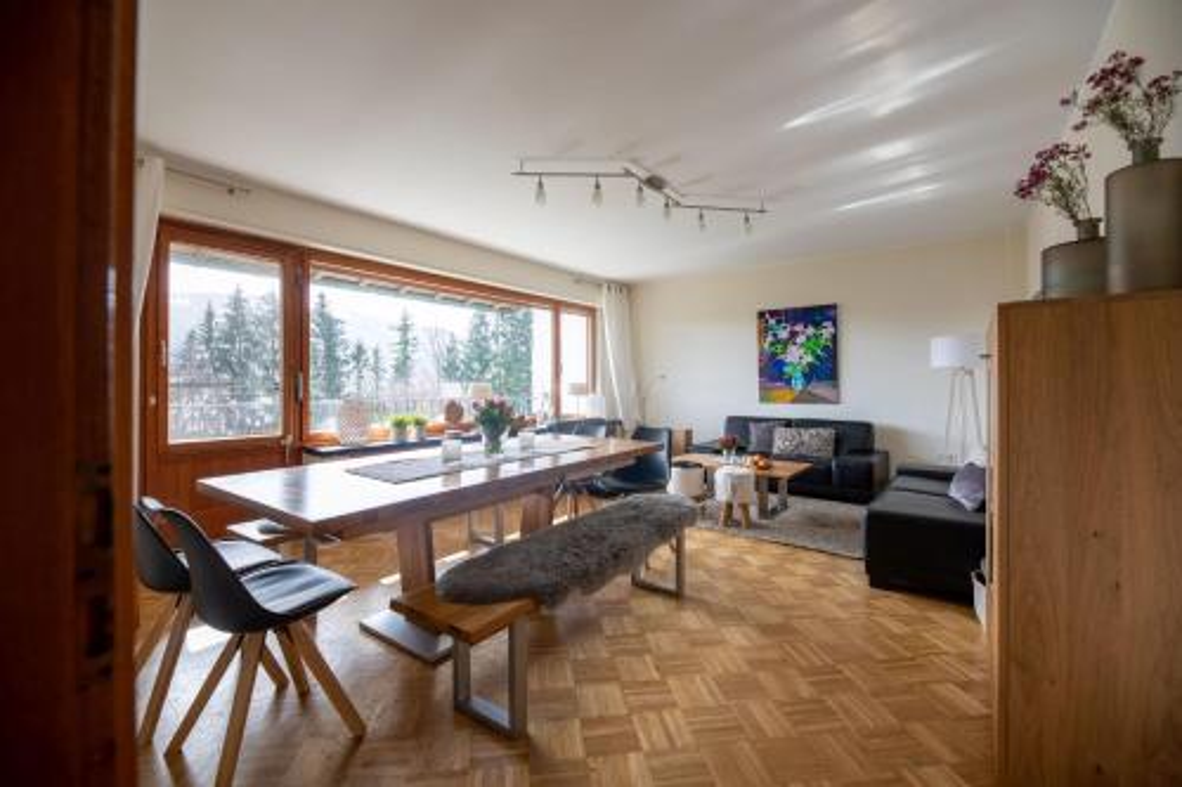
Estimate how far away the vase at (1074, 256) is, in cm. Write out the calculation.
Edge pixels: (1077, 219), (1076, 296)
True span ~ 20.6 cm
Span in the image = sqrt((1077 - 1076)**2 + (296 - 219)**2) = 77 px
Focal length ~ 510 px
Depth = focal length * true span / span in the image = 510 * 20.6 / 77 = 136.4 cm
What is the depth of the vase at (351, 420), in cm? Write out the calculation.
Edge pixels: (353, 396), (353, 445)
True span ~ 37.8 cm
Span in the image = 445 - 396 = 49 px
Depth = focal length * true span / span in the image = 510 * 37.8 / 49 = 393.4 cm
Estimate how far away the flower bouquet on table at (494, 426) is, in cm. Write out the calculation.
Edge pixels: (494, 398), (494, 454)
True span ~ 30.3 cm
Span in the image = 454 - 398 = 56 px
Depth = focal length * true span / span in the image = 510 * 30.3 / 56 = 275.9 cm
